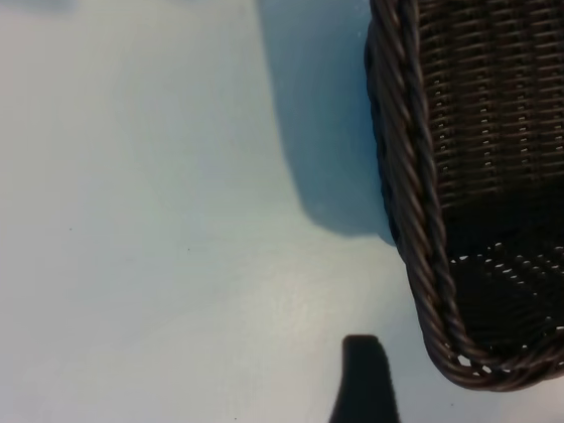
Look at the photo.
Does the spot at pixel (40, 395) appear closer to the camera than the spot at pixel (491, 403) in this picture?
yes
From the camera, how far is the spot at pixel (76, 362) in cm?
about 24.1 cm
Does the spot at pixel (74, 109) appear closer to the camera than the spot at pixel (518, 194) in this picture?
yes
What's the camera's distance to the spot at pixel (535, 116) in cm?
about 24.9 cm
